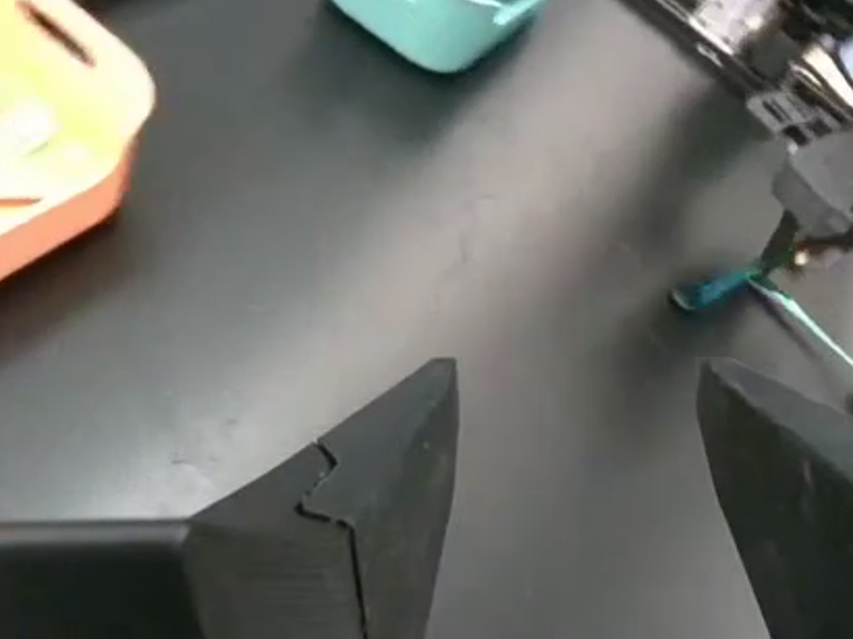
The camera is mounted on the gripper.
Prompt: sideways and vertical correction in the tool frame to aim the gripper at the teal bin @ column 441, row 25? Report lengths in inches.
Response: 2.5 inches left; 2.3 inches up.

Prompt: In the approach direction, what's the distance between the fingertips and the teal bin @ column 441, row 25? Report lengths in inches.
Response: Approx. 14.7 inches.

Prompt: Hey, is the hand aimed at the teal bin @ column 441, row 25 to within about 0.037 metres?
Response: no

